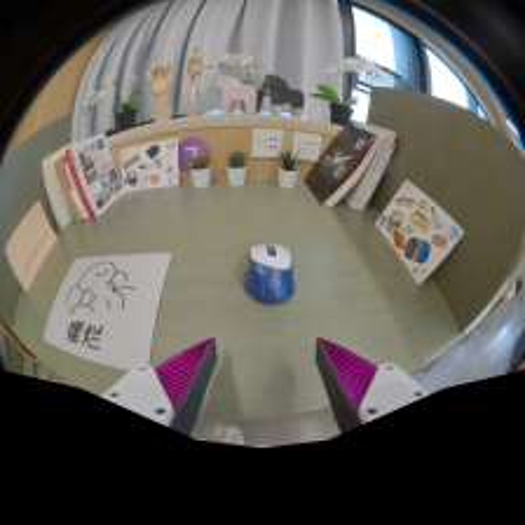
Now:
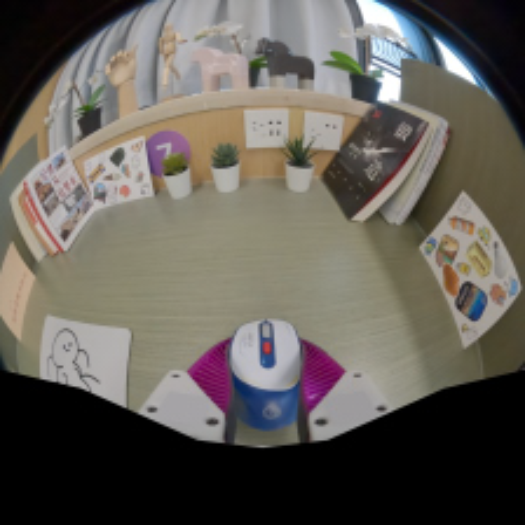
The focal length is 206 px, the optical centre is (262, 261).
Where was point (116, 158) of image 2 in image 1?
[151, 151]
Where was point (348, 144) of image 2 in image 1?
[324, 156]
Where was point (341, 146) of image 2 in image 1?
[319, 158]
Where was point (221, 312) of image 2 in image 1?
[237, 243]
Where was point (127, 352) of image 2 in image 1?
[167, 266]
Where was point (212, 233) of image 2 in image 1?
[228, 207]
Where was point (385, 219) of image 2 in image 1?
[349, 206]
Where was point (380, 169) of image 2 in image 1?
[343, 170]
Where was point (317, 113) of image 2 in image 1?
[303, 134]
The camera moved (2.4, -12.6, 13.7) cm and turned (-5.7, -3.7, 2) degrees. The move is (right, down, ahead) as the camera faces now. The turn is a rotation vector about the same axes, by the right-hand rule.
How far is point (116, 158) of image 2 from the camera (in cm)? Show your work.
Same point in image 1: (151, 151)
Lens distortion: too large to triangulate
Depth by eye ~ 33.5 cm
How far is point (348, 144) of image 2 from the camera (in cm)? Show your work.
Same point in image 1: (324, 156)
Lens distortion: too large to triangulate
Depth by eye ~ 36.1 cm
